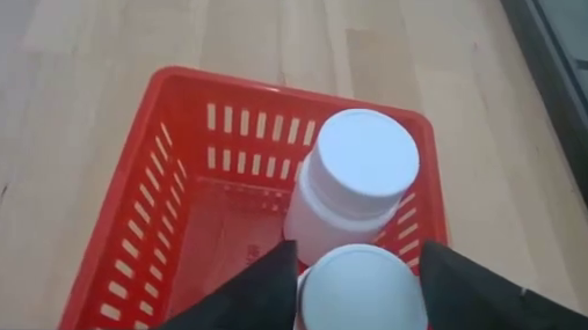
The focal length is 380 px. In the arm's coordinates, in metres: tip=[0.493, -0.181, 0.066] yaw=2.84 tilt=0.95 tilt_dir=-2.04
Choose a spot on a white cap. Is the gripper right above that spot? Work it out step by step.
White cap: at (320, 301)
Where the gripper would land: (358, 269)
Offset right in the picture ≈ -0.012 m
Offset up in the picture ≈ -0.011 m
Picture right, in the arm's axes = (cos(yaw), sin(yaw)) = (cos(2.84), sin(2.84)) = (-0.955, 0.297)
Picture up, in the arm's axes = (-sin(yaw), cos(yaw)) = (-0.297, -0.955)
Move = offset right × picture right + offset up × picture up = -0.012 × (-0.955, 0.297) + (-0.011) × (-0.297, -0.955) = (0.015, 0.007) m
New position = tip + move = (0.493, -0.181) + (0.015, 0.007) = (0.508, -0.174) m
Distance to move = √(0.015² + 0.007²) = 0.017 m
Lined up (within 0.02 m)? 0.017 < 0.02, so yes
